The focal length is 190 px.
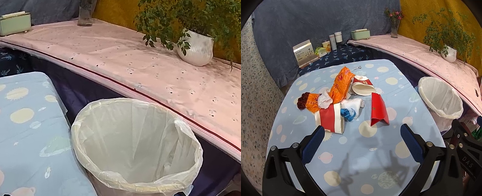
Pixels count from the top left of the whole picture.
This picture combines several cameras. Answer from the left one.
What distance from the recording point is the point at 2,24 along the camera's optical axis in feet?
2.74

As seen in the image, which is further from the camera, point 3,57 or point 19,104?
point 3,57

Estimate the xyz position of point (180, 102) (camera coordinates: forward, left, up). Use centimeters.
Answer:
(44.3, -14.4, -0.5)

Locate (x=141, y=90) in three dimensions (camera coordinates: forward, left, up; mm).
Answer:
(472, -52, 19)

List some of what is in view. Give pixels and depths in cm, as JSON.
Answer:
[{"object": "pink-covered shelf", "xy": [155, 81], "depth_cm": 52.1}, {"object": "waste bin", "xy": [137, 151], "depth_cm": 50.7}]

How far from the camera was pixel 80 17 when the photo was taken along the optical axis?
1182 mm

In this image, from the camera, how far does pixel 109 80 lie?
0.52 metres

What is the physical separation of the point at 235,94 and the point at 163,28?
1.223 feet

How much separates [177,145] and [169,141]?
0.04m

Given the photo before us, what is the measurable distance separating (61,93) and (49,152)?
0.64 meters

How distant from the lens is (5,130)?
1.072 feet

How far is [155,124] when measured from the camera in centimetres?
45.8

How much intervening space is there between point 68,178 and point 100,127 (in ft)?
0.63

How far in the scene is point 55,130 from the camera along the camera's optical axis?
0.34 m

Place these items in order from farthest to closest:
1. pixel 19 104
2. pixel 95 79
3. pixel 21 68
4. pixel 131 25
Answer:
pixel 131 25, pixel 21 68, pixel 95 79, pixel 19 104

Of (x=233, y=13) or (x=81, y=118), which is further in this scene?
(x=233, y=13)

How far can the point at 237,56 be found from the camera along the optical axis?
835 mm

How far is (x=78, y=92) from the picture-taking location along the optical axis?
2.748ft
